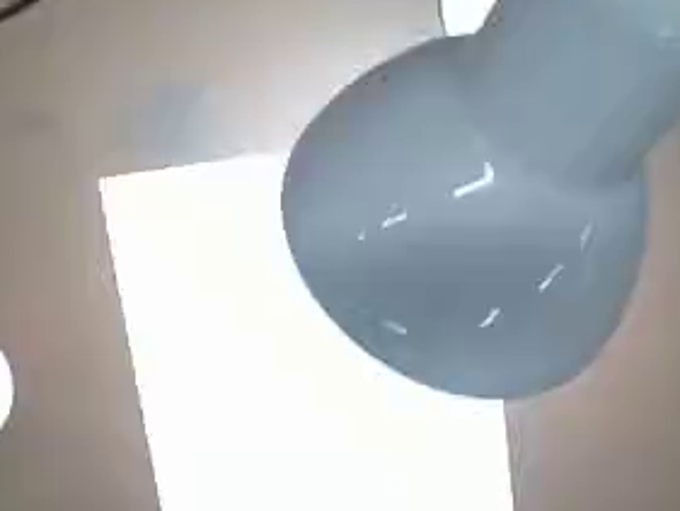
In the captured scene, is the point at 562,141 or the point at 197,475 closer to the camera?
the point at 562,141

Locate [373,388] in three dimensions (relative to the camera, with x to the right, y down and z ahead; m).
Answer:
(0.020, 0.079, 0.547)

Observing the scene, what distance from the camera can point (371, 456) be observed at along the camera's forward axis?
0.55 meters

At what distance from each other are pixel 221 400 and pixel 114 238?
0.11 metres

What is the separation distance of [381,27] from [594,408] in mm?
248

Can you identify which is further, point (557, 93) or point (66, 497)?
point (66, 497)

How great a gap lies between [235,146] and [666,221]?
0.804ft

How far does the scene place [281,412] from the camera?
549mm

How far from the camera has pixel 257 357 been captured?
546mm

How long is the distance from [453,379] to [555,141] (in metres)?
0.08

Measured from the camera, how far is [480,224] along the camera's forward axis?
0.24m

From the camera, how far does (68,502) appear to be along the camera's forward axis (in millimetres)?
557

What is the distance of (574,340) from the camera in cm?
27.0

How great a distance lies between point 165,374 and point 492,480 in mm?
205

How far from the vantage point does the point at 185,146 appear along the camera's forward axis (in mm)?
535

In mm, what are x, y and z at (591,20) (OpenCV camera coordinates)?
(51, -47, 200)

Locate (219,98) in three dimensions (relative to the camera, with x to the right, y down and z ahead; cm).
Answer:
(-6.7, -8.5, 53.2)

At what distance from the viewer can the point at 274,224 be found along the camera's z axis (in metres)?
0.54

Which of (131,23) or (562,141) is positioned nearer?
(562,141)

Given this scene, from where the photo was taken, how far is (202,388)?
548 millimetres

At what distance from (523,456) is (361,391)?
4.14 inches
